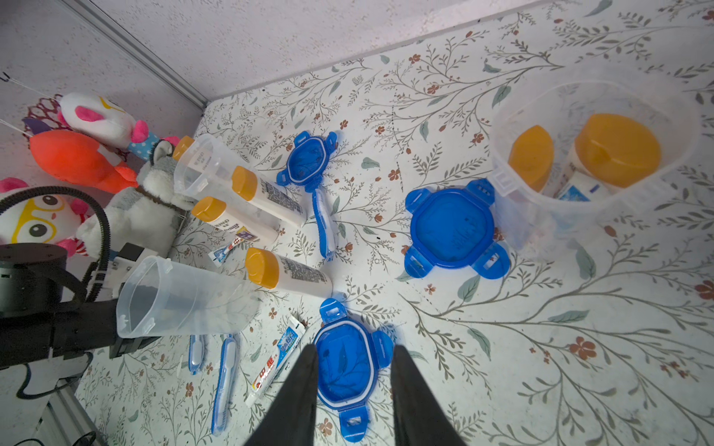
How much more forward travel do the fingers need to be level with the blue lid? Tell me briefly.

0.120m more.

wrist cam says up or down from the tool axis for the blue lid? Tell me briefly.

Head down to aim at the blue lid.

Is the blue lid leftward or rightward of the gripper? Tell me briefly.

left

